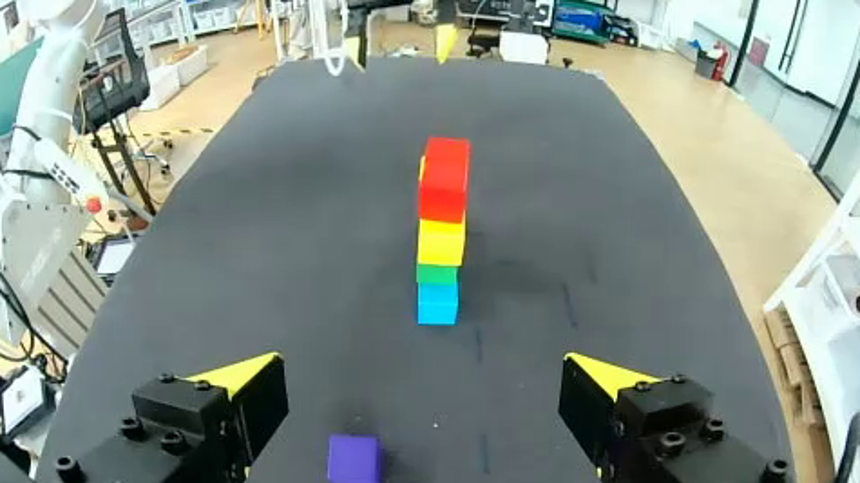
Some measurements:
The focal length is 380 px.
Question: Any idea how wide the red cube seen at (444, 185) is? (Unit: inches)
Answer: 1.2

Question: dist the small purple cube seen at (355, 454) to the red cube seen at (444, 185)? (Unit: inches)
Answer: 7.0

